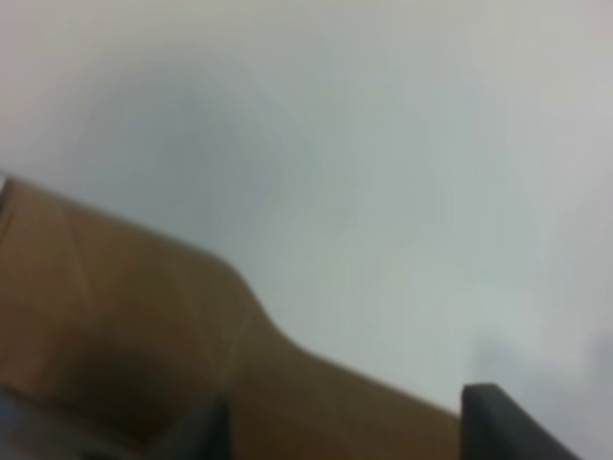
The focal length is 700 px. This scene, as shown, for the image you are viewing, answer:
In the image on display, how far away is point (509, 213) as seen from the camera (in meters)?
0.359

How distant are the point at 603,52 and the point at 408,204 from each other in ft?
0.423

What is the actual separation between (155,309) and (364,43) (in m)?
0.182

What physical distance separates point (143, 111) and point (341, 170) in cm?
11.7

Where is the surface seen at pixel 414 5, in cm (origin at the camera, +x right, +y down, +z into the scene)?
(5.9, -12.3, 39.0)

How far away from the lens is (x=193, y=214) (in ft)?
1.236

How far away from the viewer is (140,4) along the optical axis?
415mm

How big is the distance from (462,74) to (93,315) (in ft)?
0.760

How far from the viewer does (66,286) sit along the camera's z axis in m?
0.372

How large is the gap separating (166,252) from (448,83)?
17.4 cm

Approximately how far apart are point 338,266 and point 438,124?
9.3 cm

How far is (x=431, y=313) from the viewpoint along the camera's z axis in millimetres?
348

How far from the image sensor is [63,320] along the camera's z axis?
366mm

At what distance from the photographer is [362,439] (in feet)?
1.093

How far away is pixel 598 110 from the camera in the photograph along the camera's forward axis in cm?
36.6

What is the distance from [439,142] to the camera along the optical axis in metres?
0.373

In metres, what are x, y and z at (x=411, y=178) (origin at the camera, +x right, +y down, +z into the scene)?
(0.055, -0.027, 0.370)

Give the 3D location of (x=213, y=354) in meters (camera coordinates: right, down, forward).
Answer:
(-0.047, 0.062, 0.353)
